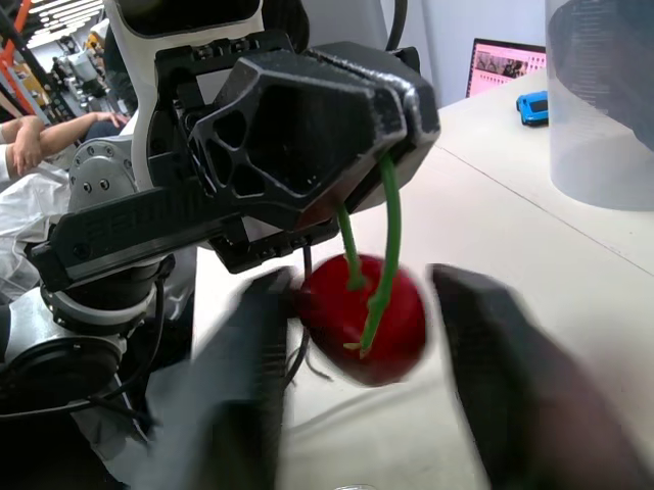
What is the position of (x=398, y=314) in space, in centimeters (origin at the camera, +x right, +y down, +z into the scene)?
(1.4, 1.4, 7.9)

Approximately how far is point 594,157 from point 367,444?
0.330m

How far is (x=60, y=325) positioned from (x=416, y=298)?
258 millimetres

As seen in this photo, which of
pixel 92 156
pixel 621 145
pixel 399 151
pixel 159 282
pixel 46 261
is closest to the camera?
pixel 399 151

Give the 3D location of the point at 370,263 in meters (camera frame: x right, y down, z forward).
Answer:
(0.009, 0.004, 0.083)

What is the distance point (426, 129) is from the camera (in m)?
0.060

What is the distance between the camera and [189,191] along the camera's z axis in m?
0.103

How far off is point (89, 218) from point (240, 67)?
0.186 feet

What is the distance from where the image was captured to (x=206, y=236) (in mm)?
106

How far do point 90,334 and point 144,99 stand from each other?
7.95 inches

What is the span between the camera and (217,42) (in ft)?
0.374

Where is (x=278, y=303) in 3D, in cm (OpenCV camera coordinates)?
(-1.0, 1.1, 7.7)

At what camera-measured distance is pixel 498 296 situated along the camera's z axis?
0.244ft

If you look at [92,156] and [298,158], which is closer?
[298,158]

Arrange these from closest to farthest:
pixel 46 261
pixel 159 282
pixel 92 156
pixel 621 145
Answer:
pixel 46 261 < pixel 92 156 < pixel 159 282 < pixel 621 145

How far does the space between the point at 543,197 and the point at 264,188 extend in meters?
0.439

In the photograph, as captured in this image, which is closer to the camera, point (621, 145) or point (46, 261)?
point (46, 261)

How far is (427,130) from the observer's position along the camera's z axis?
2.38 inches

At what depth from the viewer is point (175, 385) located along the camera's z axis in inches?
2.51

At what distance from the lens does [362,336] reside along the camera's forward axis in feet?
0.255

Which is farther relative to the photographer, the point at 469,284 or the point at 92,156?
the point at 92,156

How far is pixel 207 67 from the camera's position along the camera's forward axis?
0.363 ft

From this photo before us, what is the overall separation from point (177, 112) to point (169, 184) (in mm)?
22
